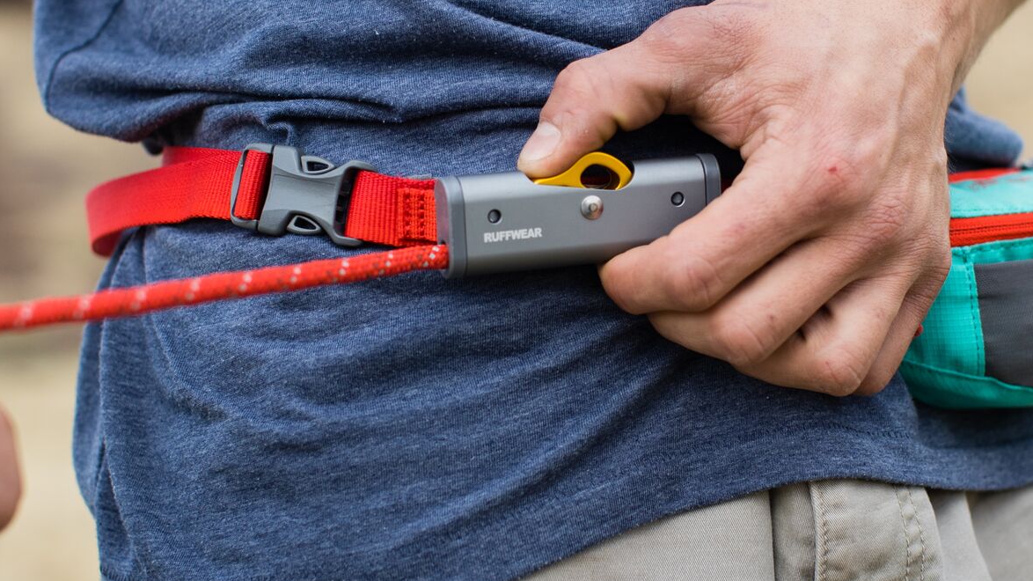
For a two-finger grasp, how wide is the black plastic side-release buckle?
about 3 cm
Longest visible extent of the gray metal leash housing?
about 10 cm
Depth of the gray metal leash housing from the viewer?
about 56 cm
